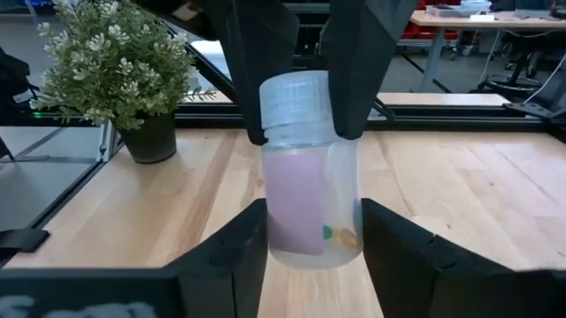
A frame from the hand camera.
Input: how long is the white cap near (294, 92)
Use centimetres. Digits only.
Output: 2.3
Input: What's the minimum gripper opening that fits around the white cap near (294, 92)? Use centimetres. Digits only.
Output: 1.6
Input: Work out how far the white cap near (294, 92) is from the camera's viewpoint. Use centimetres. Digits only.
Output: 8.9
